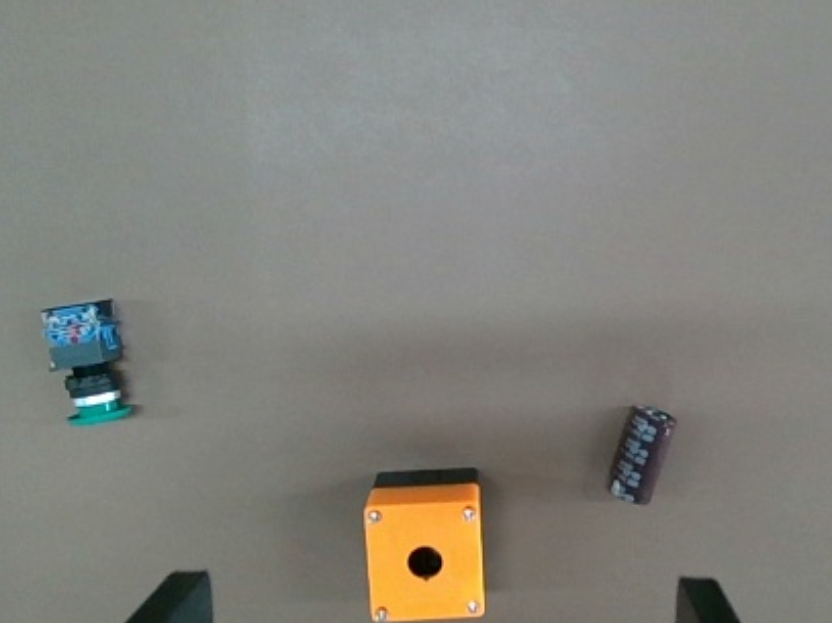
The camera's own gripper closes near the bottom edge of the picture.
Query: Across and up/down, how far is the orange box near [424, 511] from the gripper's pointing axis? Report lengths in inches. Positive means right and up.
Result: (-1.4, -4.1)
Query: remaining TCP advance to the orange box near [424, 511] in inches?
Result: 12.6
